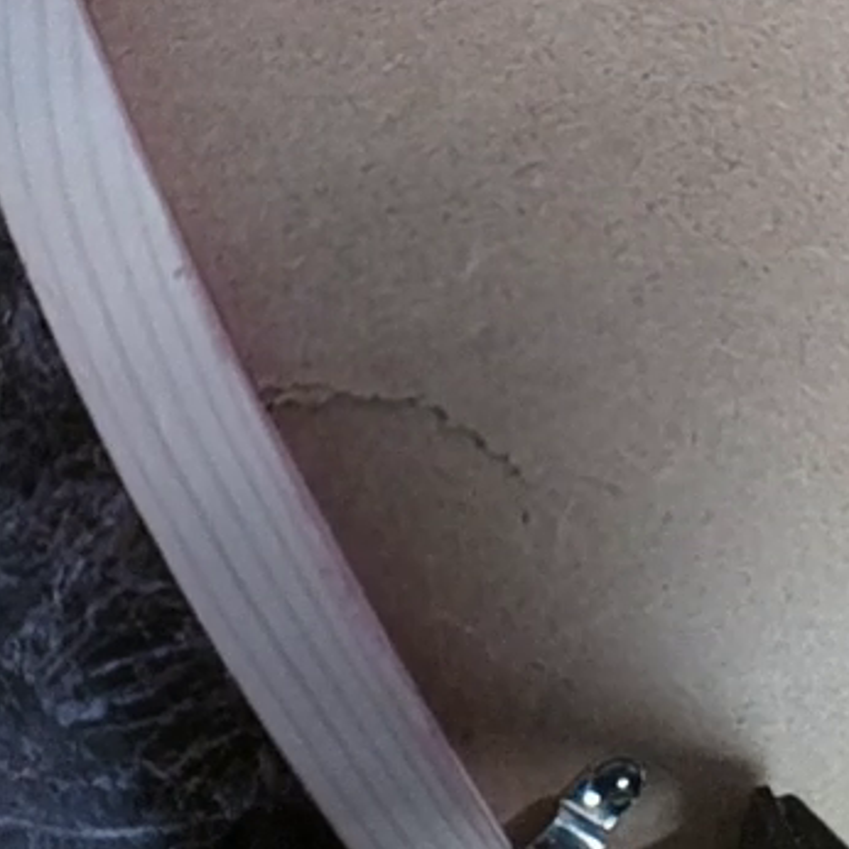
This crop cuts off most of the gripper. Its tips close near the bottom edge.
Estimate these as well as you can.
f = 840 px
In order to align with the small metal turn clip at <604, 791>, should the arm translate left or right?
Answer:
right
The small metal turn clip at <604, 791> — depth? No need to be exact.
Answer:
~97 millimetres
